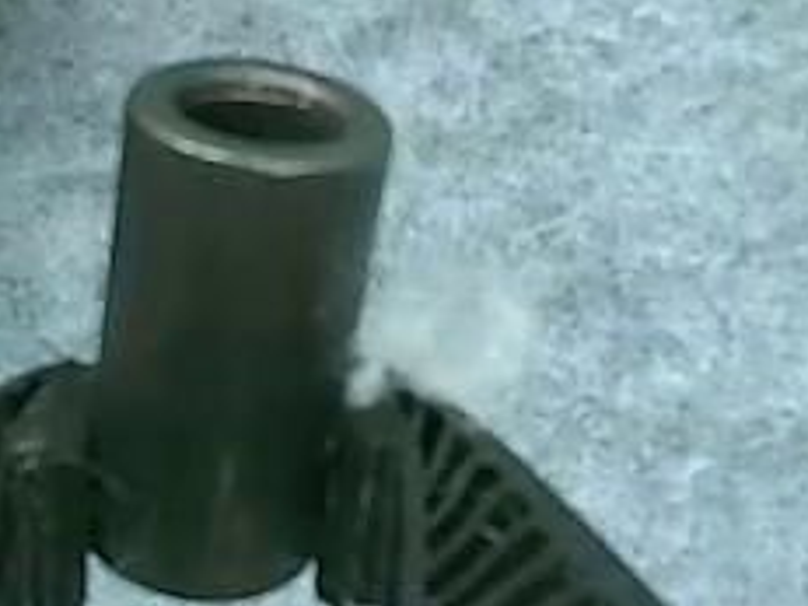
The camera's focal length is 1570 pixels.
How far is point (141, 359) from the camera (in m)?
0.115
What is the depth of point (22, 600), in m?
0.105
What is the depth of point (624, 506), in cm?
17.3
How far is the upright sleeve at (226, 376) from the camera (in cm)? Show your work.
Real size ~ 4.2 cm
Edges: (198, 595), (267, 60)
Size in pixels = sqrt((267 - 198)**2 + (595 - 60)**2) = 539 px
Distance from the camera = focal length * real size / size in pixels = 1570 * 4.2 / 539 = 12.2 cm
